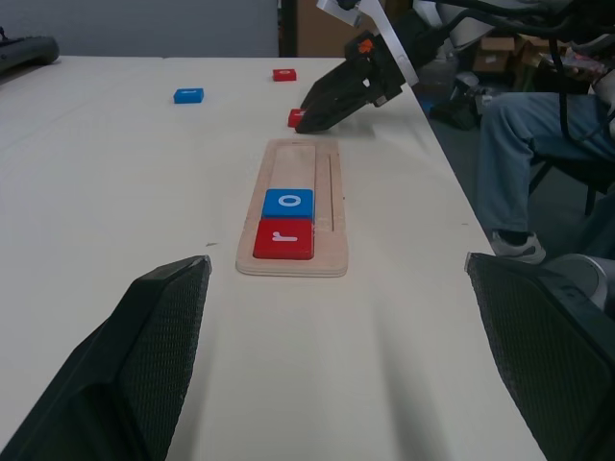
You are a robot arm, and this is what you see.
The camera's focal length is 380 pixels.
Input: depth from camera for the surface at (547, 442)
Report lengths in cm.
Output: Maybe 7.1 cm.
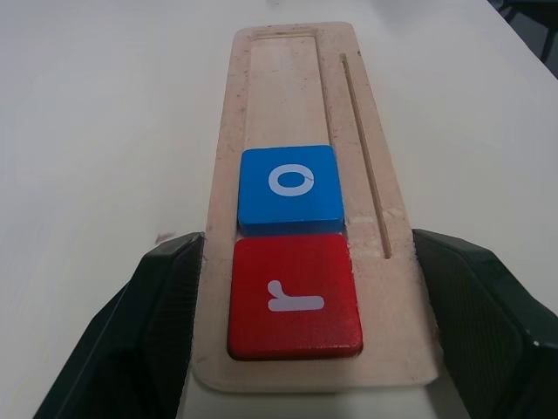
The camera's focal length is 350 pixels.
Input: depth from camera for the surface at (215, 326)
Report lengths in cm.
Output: Maybe 8.7 cm.
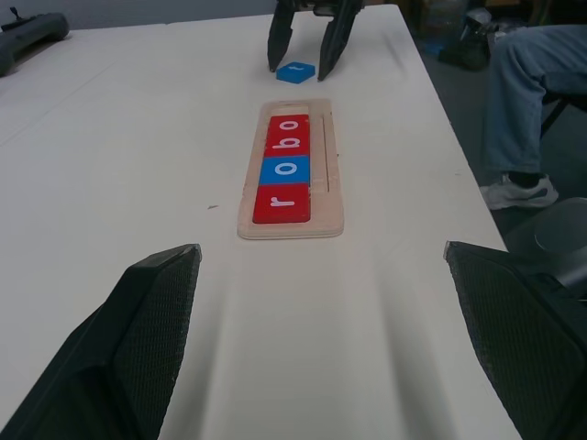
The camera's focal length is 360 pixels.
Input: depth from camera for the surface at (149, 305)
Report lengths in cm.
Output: Maybe 7.1 cm.
